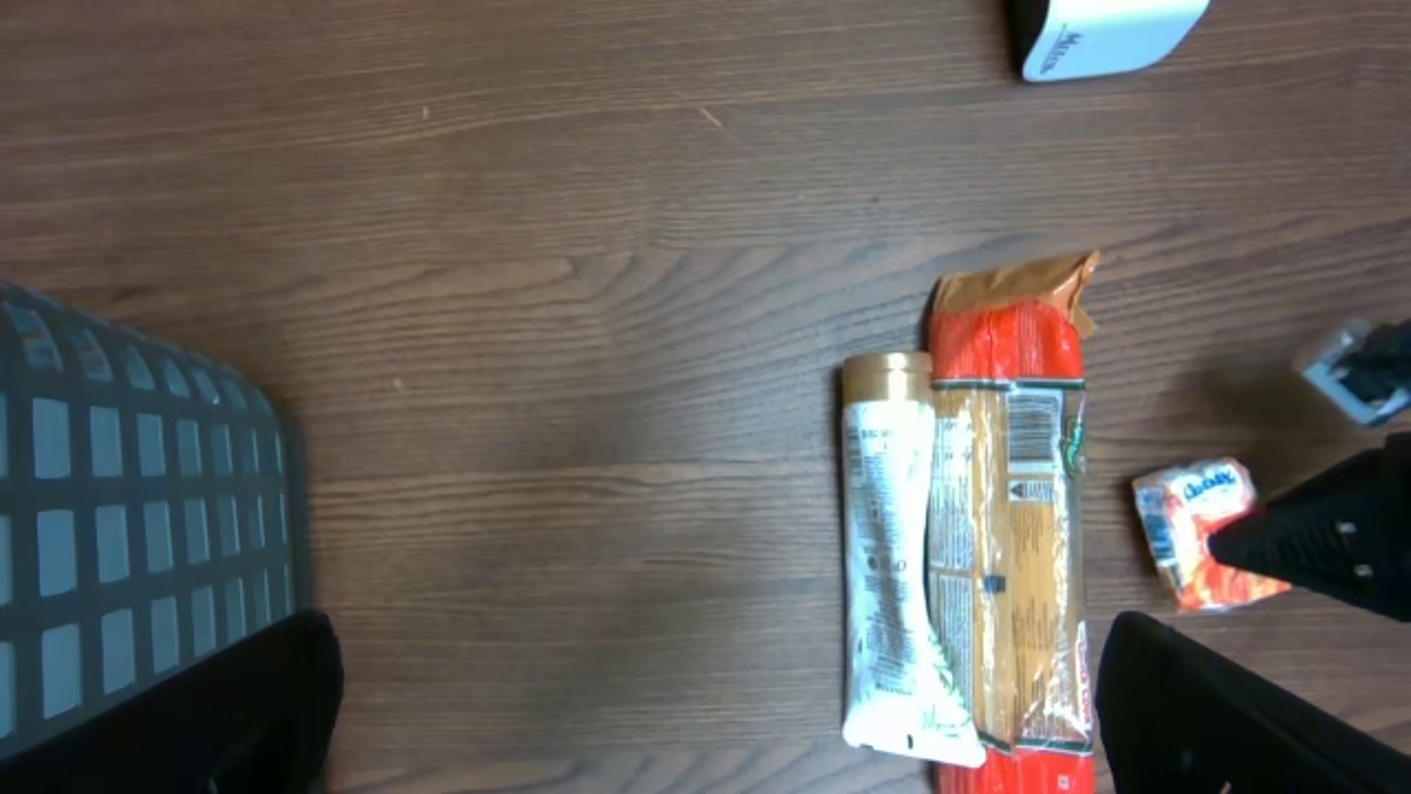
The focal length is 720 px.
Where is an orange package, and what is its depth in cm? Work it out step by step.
Position in the image: (1010, 323)
Edges: (931, 522), (1076, 524)
Span in pixels = sqrt((1076 - 931)^2 + (524 - 522)^2) = 145 px
Physical span: about 7.1 cm
Distance = focal length * physical span / span in pixels = 720 * 7.1 / 145 = 35.3 cm
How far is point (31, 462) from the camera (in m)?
0.22
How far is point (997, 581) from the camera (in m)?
0.36
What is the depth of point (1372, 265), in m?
0.42
